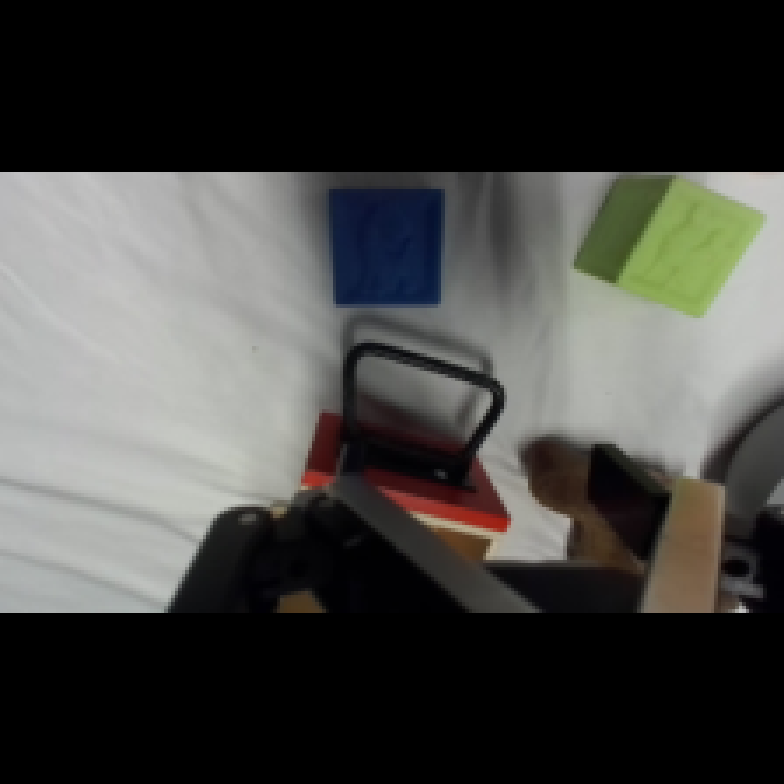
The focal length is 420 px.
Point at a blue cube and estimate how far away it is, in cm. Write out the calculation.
Location: (386, 243)
Endpoints: (334, 248), (439, 248)
Size in the image = 439 − 334 = 105 px
Physical size ≈ 5.1 cm
Distance from the camera = focal length × physical size ÷ size in the image = 420 × 5.1 ÷ 105 = 20.4 cm
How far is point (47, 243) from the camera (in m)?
0.250
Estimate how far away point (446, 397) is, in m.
0.297
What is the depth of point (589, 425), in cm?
31.2
